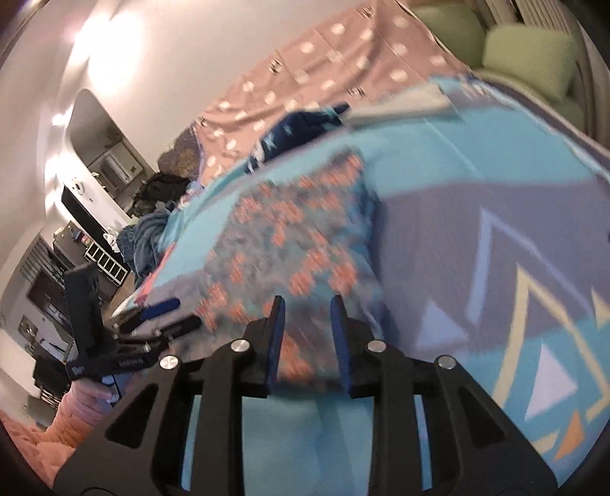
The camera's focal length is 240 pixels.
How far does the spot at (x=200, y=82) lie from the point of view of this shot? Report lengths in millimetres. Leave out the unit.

1192

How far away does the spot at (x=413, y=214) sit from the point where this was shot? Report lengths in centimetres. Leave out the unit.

19.9

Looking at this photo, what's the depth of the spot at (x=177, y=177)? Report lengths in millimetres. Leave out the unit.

1349

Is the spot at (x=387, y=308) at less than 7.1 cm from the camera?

no

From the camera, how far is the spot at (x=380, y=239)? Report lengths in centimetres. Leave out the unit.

19.7

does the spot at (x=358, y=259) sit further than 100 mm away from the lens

yes

